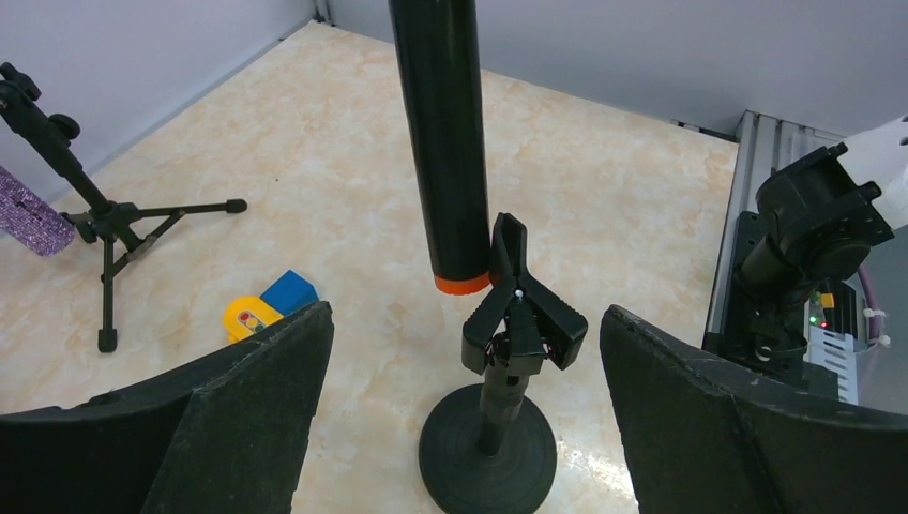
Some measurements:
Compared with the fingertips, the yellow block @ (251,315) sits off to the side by 187 millimeters left.
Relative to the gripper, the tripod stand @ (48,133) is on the left.
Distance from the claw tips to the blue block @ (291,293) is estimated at 314 millimeters.
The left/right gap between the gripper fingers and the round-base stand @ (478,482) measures 13 millimeters right.
